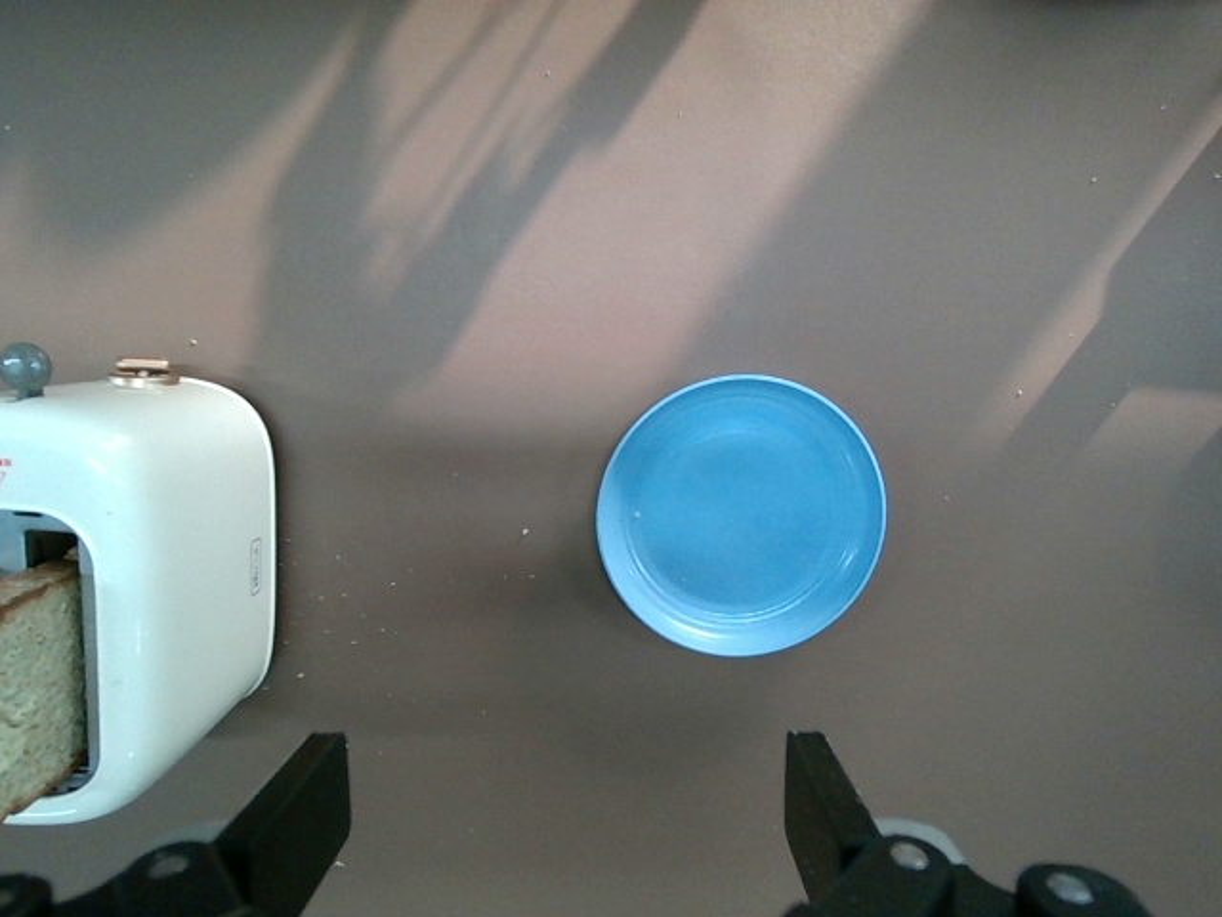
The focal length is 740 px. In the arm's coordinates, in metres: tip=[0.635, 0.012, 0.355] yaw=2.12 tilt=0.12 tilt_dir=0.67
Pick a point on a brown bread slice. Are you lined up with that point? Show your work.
Brown bread slice: at (39, 679)
Spot straight below the gripper: (595, 450)
Offset right in the image: about -0.266 m
Offset up in the image: about -0.071 m
Image right, in the arm's axes = (cos(yaw), sin(yaw)) = (cos(2.12), sin(2.12)) = (-0.522, 0.853)
Image up, in the arm's axes = (-sin(yaw), cos(yaw)) = (-0.853, -0.522)
Move = offset right * image right + offset up * image up = -0.266 * (-0.522, 0.853) + (-0.071) * (-0.853, -0.522) = (0.199, -0.190) m
Goal = tip + move = (0.635, 0.012) + (0.199, -0.190) = (0.834, -0.178) m
Length of the move = sqrt(0.199^2 + (-0.190)^2) = 0.275 m
Lined up (within 0.02 m)? 0.275 >= 0.02, so no
